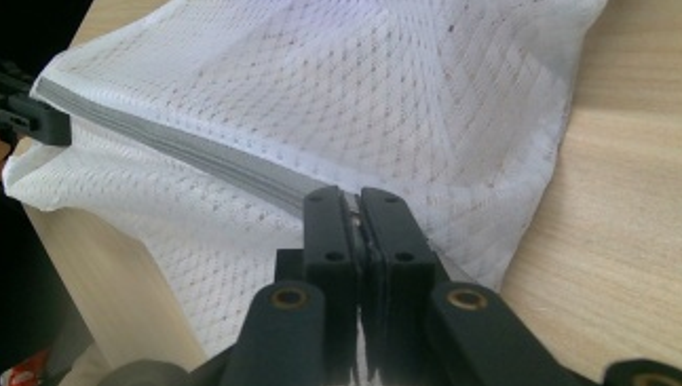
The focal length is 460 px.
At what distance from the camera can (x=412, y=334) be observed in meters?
0.077

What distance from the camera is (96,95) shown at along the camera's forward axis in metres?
0.216

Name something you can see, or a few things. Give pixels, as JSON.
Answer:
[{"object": "slider", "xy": [355, 203]}, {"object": "zipper band", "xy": [180, 144]}]

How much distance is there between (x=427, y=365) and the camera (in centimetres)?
7.5

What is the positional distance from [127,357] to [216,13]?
202 millimetres

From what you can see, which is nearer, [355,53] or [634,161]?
[634,161]

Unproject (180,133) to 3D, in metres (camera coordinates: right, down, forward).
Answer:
(-0.064, -0.023, 0.178)

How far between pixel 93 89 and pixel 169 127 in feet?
0.225

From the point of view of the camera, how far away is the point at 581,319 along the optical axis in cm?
12.8

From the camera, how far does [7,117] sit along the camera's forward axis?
0.241 metres

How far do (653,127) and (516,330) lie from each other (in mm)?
102

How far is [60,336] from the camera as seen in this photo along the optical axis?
4.380 feet

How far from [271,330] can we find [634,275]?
4.20 inches

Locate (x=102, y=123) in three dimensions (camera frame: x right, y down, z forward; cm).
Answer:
(-11.8, -3.4, 21.9)

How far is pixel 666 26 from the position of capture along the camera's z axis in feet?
0.459

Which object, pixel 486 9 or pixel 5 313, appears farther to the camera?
pixel 5 313

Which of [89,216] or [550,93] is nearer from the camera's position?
[550,93]

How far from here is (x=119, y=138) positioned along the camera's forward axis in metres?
0.212
